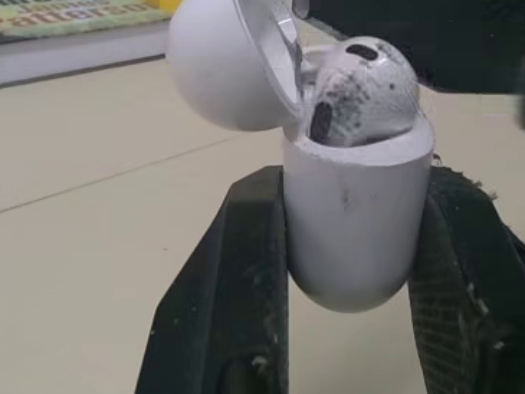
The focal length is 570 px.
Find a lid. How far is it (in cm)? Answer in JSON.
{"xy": [223, 48], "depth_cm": 6.7}
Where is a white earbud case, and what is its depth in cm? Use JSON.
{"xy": [355, 216], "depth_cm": 7.2}
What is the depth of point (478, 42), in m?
0.094
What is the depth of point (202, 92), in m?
0.070
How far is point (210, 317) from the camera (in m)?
0.062
